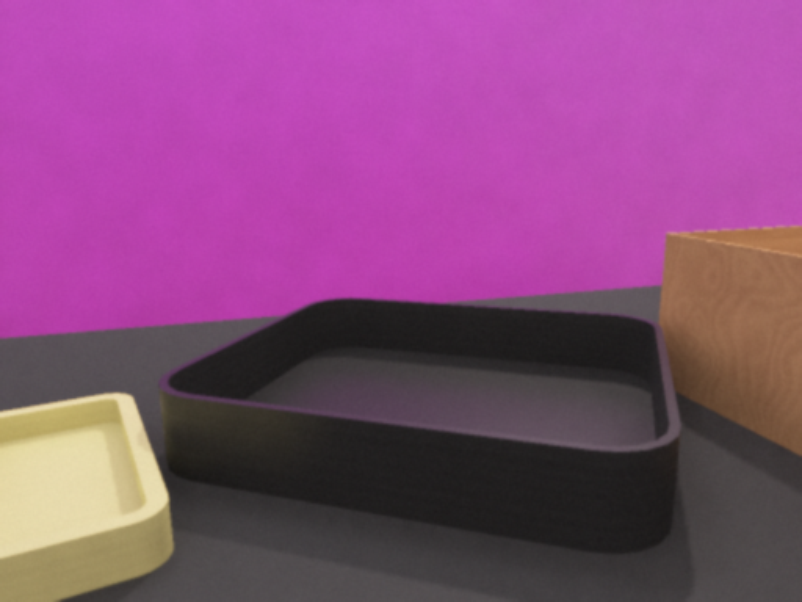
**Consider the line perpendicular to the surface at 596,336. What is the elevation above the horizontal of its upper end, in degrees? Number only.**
0

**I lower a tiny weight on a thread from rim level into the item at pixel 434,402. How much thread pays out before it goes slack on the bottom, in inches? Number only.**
1

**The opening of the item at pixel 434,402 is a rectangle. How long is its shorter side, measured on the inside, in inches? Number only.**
6

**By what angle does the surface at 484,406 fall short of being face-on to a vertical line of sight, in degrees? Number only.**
0

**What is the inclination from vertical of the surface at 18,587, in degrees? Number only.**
0

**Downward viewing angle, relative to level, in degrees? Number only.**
13

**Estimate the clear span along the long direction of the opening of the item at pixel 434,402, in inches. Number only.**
7

